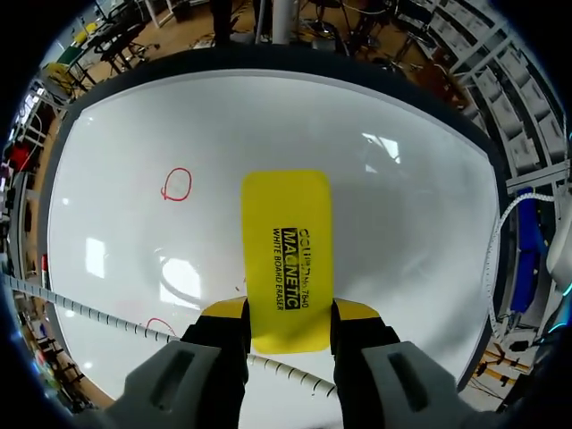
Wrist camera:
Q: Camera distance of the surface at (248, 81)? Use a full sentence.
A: The surface at (248, 81) has a depth from the camera of 17.0cm.
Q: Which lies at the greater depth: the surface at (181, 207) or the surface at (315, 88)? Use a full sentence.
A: Of the surface at (181, 207) and the surface at (315, 88), the one farther from the camera is the surface at (315, 88).
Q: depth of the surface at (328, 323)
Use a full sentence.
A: The scene depth at the surface at (328, 323) is 8.8cm.
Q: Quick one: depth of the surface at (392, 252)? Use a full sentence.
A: The range from the camera to the surface at (392, 252) is 16.3cm.
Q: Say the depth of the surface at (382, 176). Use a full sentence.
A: From where the picture was taken, the surface at (382, 176) is about 17.0cm away.
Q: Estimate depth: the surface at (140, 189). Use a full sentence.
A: The z-distance from the camera to the surface at (140, 189) is 14.8cm.
